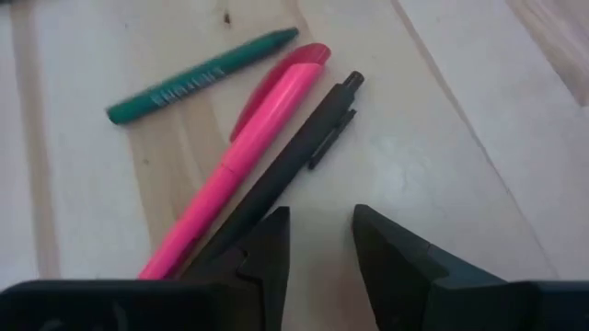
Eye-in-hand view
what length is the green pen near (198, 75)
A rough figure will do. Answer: Maybe 0.09 m.
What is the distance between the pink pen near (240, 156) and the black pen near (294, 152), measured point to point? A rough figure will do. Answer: About 0.02 m.
